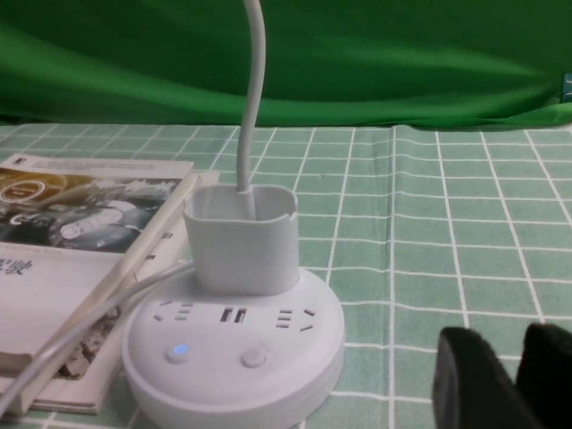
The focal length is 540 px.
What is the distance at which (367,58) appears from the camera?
607mm

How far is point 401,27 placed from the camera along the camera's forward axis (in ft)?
1.908

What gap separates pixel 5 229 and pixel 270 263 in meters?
0.225

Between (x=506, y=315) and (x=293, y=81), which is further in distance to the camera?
(x=293, y=81)

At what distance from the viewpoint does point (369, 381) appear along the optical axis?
12.69 inches

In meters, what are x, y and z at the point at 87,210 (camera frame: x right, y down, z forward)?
(-0.160, -0.004, 0.443)

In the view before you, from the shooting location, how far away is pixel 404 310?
1.212ft

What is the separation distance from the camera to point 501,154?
1.784ft

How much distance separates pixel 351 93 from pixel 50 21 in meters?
0.358

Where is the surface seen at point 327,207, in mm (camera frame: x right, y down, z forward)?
(37, -6, 487)

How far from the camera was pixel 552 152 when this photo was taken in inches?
21.28

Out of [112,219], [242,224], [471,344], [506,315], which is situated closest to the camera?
[471,344]

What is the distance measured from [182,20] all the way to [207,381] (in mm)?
457

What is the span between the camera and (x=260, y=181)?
21.05 inches

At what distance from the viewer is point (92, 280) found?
36.2 cm

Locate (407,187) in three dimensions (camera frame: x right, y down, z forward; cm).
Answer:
(11.4, -2.5, 50.5)

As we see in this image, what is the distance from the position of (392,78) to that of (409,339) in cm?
36.0

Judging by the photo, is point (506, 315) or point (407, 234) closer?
point (506, 315)

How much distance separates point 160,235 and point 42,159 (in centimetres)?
17.7

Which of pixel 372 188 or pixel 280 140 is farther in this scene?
pixel 280 140

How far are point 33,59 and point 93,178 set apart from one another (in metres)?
0.266

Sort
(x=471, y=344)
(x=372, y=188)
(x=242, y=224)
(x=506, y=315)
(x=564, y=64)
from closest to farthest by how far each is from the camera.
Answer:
(x=471, y=344), (x=242, y=224), (x=506, y=315), (x=372, y=188), (x=564, y=64)

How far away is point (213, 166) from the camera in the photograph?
22.50 inches
